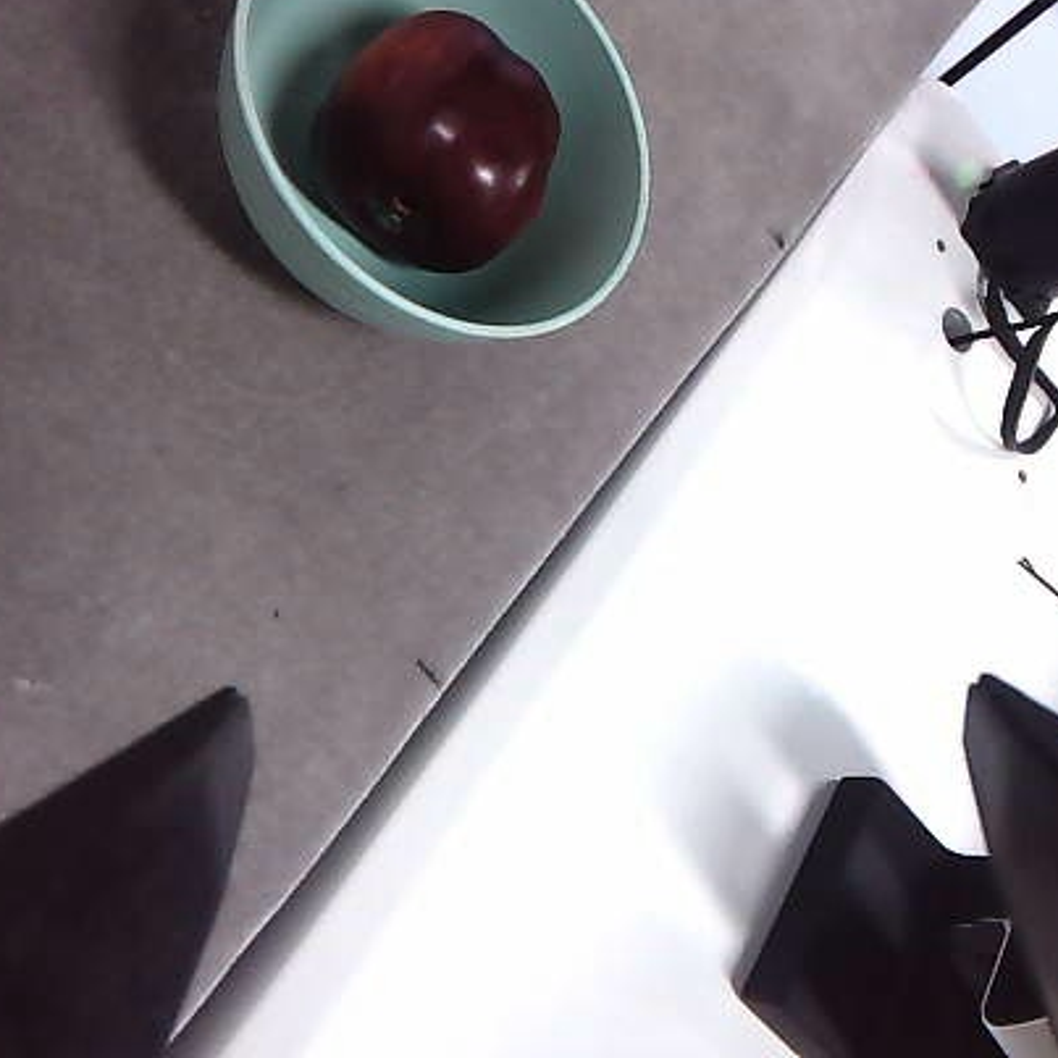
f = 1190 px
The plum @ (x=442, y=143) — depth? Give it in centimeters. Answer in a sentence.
From the viewpoint of this photo, the plum @ (x=442, y=143) is 30.7 cm away.

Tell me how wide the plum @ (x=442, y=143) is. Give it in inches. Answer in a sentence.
From the image, the width of the plum @ (x=442, y=143) is estimated at 2.4 in.

